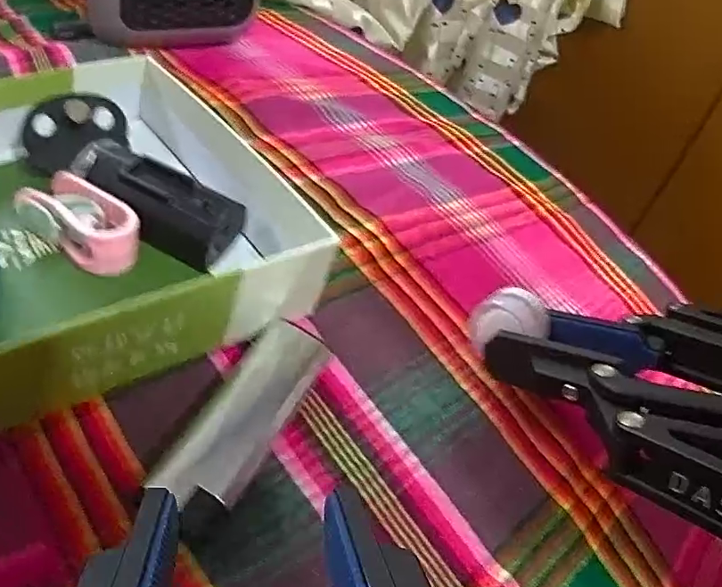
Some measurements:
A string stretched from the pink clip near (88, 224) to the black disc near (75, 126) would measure 6 centimetres.
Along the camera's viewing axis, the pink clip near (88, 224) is 17 centimetres out.
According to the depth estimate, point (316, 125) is 30 centimetres from the camera.
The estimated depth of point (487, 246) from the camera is 27 centimetres.
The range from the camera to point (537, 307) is 20 centimetres.
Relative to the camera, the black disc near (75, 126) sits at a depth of 20 centimetres.
